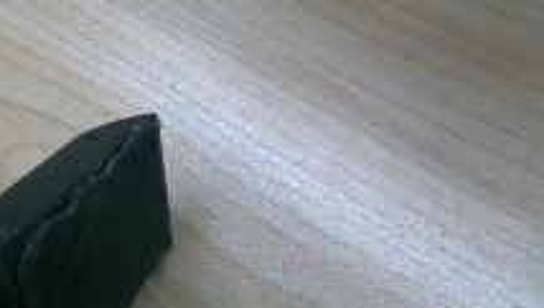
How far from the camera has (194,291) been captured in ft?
0.328

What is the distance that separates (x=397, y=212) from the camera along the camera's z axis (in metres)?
0.099

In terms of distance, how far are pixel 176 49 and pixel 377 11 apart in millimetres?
43

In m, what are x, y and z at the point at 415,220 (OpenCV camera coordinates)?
(0.026, 0.012, 0.098)

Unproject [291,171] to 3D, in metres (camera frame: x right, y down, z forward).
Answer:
(0.004, 0.003, 0.105)

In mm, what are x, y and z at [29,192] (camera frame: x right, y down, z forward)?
(-27, 4, 68)

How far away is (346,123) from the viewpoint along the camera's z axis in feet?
0.351

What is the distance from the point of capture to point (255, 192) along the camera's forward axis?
10.5cm

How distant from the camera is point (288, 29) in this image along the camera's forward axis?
0.386ft

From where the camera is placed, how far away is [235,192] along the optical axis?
0.105 metres

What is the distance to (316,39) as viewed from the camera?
0.115 m

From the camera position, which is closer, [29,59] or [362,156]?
[362,156]

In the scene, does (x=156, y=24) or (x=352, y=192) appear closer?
(x=352, y=192)

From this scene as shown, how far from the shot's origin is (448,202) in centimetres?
9.8

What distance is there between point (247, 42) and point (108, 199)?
0.180 ft

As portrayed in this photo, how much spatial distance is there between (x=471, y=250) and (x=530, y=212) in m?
0.013

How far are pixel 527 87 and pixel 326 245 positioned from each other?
1.98 inches

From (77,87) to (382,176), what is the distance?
6.4 cm

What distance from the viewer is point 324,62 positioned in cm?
11.3

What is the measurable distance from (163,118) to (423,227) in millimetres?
55
